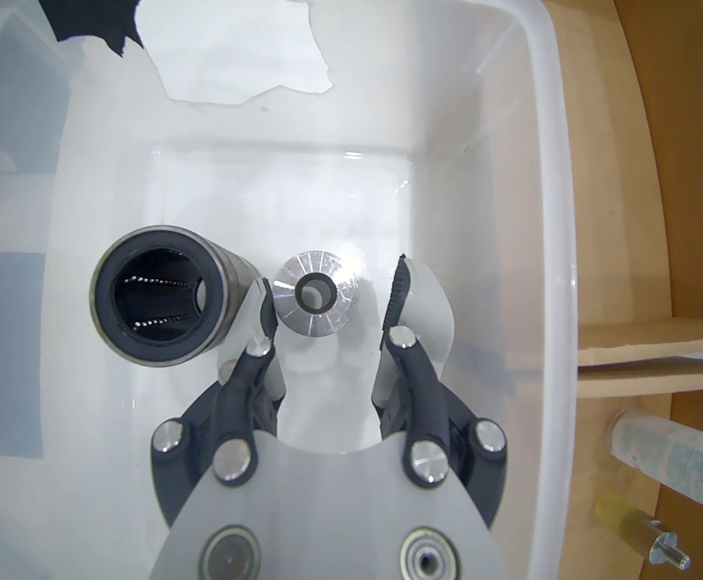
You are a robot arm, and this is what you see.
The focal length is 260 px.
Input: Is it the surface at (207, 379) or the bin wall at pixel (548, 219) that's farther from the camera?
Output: surface at (207, 379)
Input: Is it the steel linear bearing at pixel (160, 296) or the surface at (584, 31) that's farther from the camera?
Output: surface at (584, 31)
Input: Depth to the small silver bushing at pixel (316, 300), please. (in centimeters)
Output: 11.4
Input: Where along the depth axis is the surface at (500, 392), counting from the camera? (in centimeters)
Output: 9.2
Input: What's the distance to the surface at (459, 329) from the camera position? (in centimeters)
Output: 12.2
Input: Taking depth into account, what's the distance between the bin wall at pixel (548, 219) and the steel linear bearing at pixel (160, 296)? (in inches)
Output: 6.1
